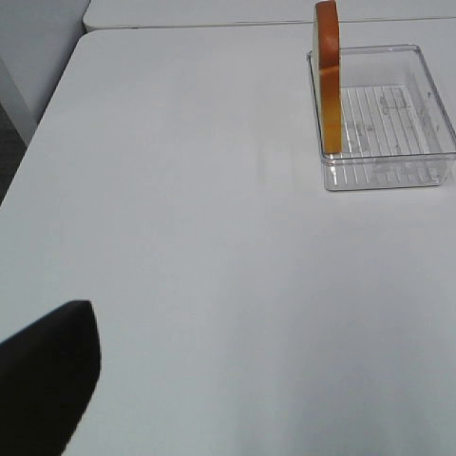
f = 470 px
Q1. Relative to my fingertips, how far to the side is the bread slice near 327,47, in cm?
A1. 4.3 cm to the right

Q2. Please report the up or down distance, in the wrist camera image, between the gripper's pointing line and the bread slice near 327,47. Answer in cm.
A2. 5.6 cm up

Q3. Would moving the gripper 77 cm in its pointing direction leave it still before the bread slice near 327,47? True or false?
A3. false

